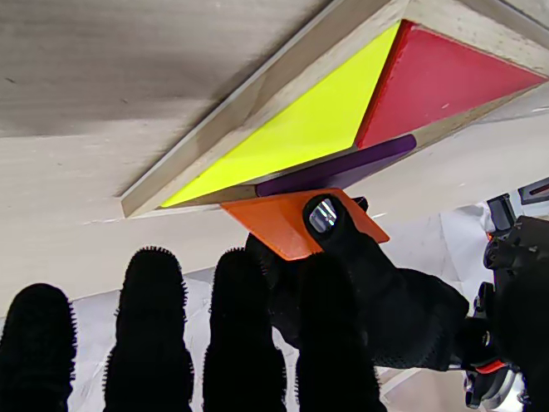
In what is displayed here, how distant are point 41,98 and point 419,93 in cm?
13.5

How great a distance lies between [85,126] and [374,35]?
9.4 centimetres

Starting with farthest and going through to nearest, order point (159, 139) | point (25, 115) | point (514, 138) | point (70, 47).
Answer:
1. point (514, 138)
2. point (159, 139)
3. point (25, 115)
4. point (70, 47)

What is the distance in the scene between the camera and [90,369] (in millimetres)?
532

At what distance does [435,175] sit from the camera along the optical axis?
0.468 meters

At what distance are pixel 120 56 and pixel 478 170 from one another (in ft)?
1.564

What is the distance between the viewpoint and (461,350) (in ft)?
0.913

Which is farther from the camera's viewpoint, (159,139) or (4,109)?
(159,139)

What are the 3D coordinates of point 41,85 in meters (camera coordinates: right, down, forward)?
(-0.063, -0.032, 0.122)

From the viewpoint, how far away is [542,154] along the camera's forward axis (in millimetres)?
549

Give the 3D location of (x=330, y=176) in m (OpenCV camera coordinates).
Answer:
(0.033, -0.017, 0.272)

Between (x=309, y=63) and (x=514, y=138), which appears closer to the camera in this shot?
(x=309, y=63)

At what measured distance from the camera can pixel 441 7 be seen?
128mm

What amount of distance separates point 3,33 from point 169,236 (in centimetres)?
24.8

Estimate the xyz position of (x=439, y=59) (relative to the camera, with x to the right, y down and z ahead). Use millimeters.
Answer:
(55, -48, 159)

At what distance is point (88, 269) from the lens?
353mm

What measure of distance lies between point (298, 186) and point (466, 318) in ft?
0.435

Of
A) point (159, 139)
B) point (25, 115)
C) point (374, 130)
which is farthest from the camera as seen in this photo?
point (374, 130)

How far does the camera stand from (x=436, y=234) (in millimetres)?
1064

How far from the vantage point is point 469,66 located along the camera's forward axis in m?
0.175

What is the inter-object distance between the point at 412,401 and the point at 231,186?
76.7cm

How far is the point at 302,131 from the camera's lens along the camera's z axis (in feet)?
0.603
